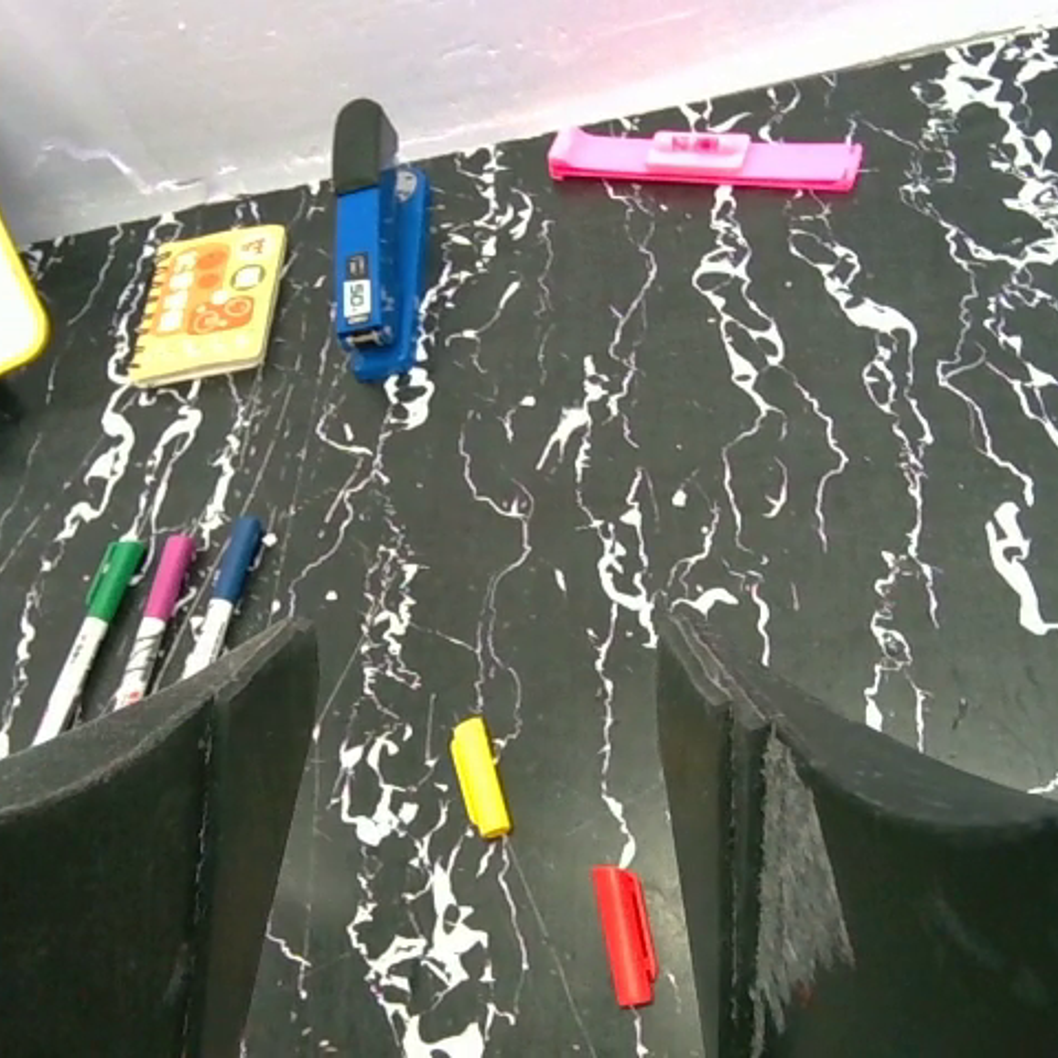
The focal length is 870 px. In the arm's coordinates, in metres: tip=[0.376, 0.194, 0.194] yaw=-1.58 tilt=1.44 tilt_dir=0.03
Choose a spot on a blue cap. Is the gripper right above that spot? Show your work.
Blue cap: at (245, 541)
Where the gripper would land: (651, 848)
Gap right in the picture ≈ -0.171 m
Gap up in the picture ≈ 0.142 m
Picture right, in the arm's axes = (cos(yaw), sin(yaw)) = (cos(-1.58), sin(-1.58)) = (-0.009, -1.000)
Picture up, in the arm's axes = (-sin(yaw), cos(yaw)) = (1.000, -0.009)
Move = gap right · picture right + gap up · picture up = -0.171 · (-0.009, -1.000) + 0.142 · (1.000, -0.009) = (0.144, 0.170) m
Goal = tip + move = (0.376, 0.194) + (0.144, 0.170) = (0.520, 0.364) m
Length of the move = √(0.144² + 0.170²) = 0.223 m
Lined up (within 0.02 m)? 0.223 ≥ 0.02, so no
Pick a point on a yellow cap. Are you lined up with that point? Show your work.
Yellow cap: at (474, 765)
Where the gripper would land: (651, 848)
Gap right in the picture ≈ -0.060 m
Gap up in the picture ≈ 0.030 m
Picture right, in the arm's axes = (cos(yaw), sin(yaw)) = (cos(-1.58), sin(-1.58)) = (-0.009, -1.000)
Picture up, in the arm's axes = (-sin(yaw), cos(yaw)) = (1.000, -0.009)
Move = gap right · picture right + gap up · picture up = -0.060 · (-0.009, -1.000) + 0.030 · (1.000, -0.009) = (0.031, 0.060) m
Goal = tip + move = (0.376, 0.194) + (0.031, 0.060) = (0.407, 0.254) m
Length of the move = √(0.031² + 0.060²) = 0.068 m
Lined up (within 0.02 m)? 0.068 ≥ 0.02, so no
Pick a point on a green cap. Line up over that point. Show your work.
Green cap: at (126, 552)
Where the gripper would land: (651, 848)
Gap right in the picture ≈ -0.235 m
Gap up in the picture ≈ 0.147 m
Picture right, in the arm's axes = (cos(yaw), sin(yaw)) = (cos(-1.58), sin(-1.58)) = (-0.009, -1.000)
Picture up, in the arm's axes = (-sin(yaw), cos(yaw)) = (1.000, -0.009)
Move = gap right · picture right + gap up · picture up = -0.235 · (-0.009, -1.000) + 0.147 · (1.000, -0.009) = (0.149, 0.234) m
Goal = tip + move = (0.376, 0.194) + (0.149, 0.234) = (0.525, 0.428) m
Length of the move = √(0.149² + 0.234²) = 0.277 m
Lined up already (within 0.02 m)? 0.277 ≥ 0.02, so no
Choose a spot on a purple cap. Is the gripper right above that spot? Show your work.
Purple cap: at (181, 549)
Where the gripper would land: (651, 848)
Gap right in the picture ≈ -0.204 m
Gap up in the picture ≈ 0.143 m
Picture right, in the arm's axes = (cos(yaw), sin(yaw)) = (cos(-1.58), sin(-1.58)) = (-0.009, -1.000)
Picture up, in the arm's axes = (-sin(yaw), cos(yaw)) = (1.000, -0.009)
Move = gap right · picture right + gap up · picture up = -0.204 · (-0.009, -1.000) + 0.143 · (1.000, -0.009) = (0.145, 0.203) m
Goal = tip + move = (0.376, 0.194) + (0.145, 0.203) = (0.521, 0.397) m
Length of the move = √(0.145² + 0.203²) = 0.249 m
Lined up (within 0.02 m)? 0.249 ≥ 0.02, so no
